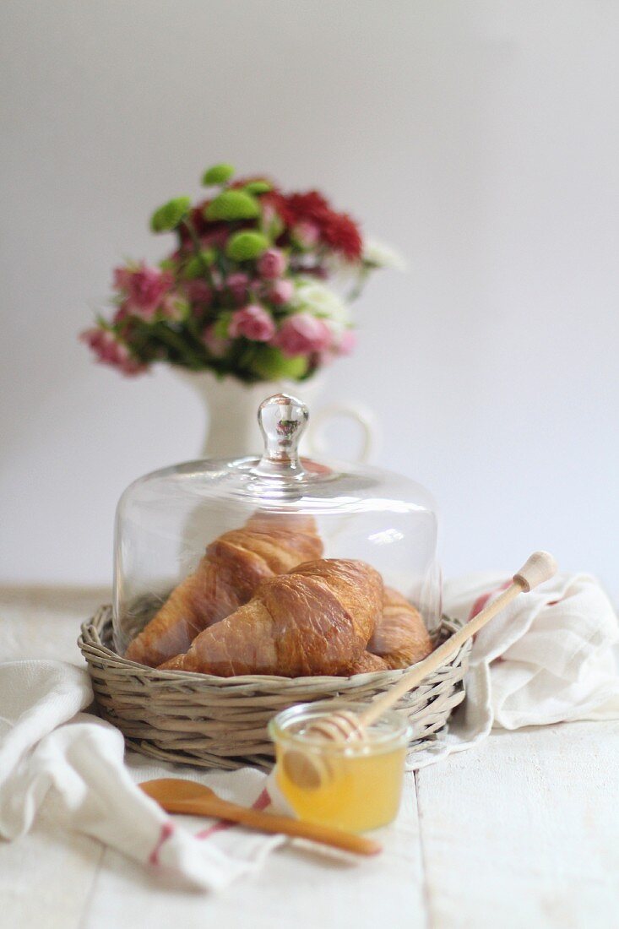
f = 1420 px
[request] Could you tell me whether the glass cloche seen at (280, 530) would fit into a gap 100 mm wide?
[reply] no
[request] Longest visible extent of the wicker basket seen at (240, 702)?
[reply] about 212 mm
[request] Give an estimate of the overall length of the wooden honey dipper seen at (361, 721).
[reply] about 188 mm
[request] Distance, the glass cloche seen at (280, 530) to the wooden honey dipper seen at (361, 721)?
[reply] about 170 mm
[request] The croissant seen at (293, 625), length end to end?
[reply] about 135 mm
